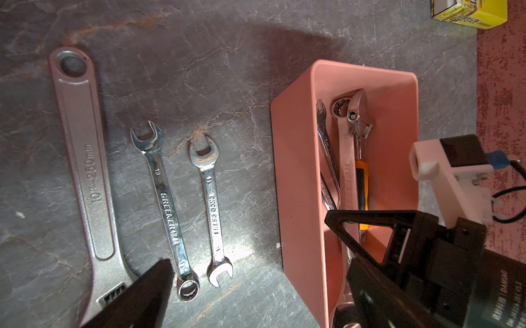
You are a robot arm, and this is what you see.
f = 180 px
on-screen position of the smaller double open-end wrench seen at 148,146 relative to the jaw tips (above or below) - Above
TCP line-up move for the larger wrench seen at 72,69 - 149 mm to the left, 84 mm up
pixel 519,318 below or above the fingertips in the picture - Below
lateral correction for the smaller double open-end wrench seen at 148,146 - Left
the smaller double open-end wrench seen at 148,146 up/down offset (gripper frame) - 25 mm up
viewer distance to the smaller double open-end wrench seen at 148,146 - 168 mm
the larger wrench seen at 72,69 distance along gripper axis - 99 mm
